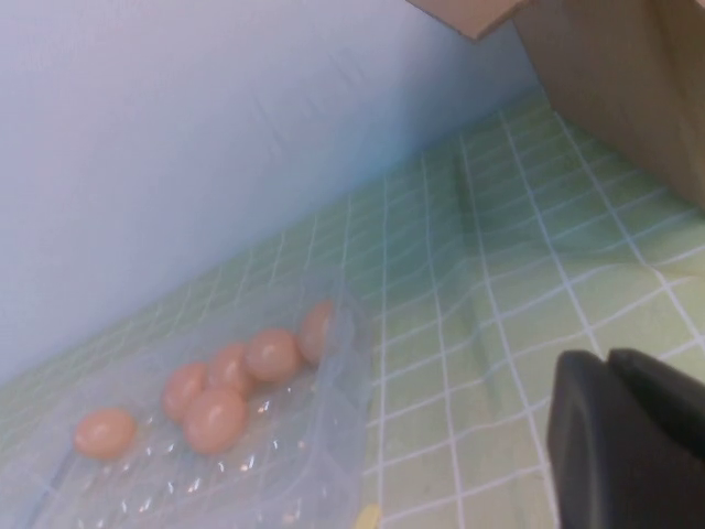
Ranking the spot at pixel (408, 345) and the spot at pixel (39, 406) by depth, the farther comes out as the spot at pixel (39, 406).
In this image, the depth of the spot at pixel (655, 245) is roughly 408 mm.
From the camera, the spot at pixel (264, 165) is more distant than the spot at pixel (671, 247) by 341 mm.
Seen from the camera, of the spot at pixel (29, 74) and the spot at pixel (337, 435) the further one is the spot at pixel (29, 74).
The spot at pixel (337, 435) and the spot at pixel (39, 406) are 583 mm apart.
